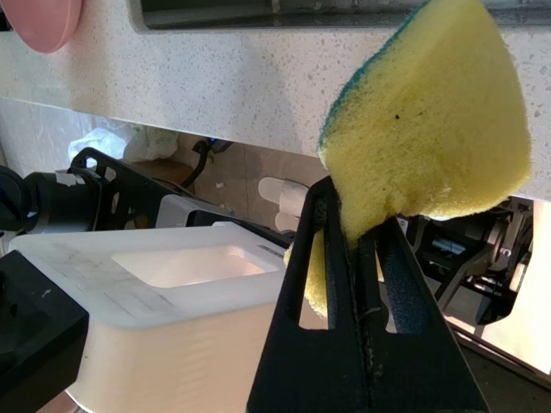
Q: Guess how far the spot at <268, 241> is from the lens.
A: about 50.2 centimeters
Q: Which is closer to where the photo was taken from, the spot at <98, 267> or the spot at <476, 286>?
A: the spot at <98, 267>
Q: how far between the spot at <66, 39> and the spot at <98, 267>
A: about 38.1 centimeters
